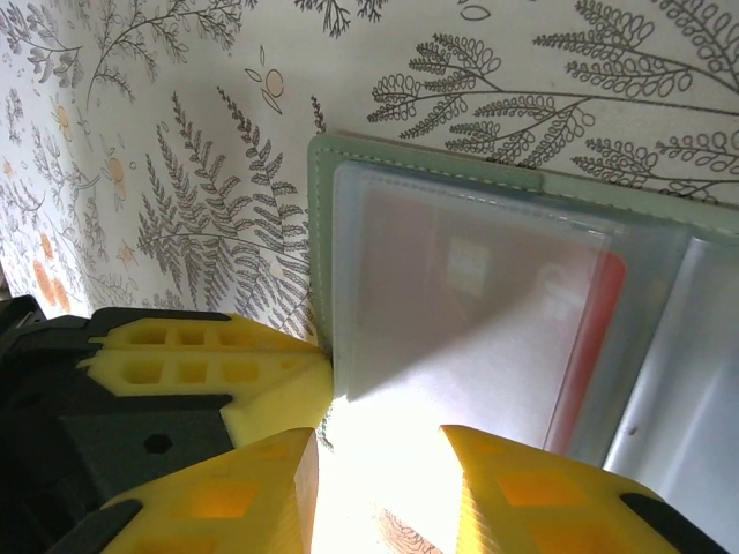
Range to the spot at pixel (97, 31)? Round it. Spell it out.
Eighteen centimetres.
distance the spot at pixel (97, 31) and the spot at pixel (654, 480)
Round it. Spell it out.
Twenty-four centimetres.
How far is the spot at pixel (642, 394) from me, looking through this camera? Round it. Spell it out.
Eight centimetres.
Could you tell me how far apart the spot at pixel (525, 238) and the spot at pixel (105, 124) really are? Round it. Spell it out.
Twenty centimetres.
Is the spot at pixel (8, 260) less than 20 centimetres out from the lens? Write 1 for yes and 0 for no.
0
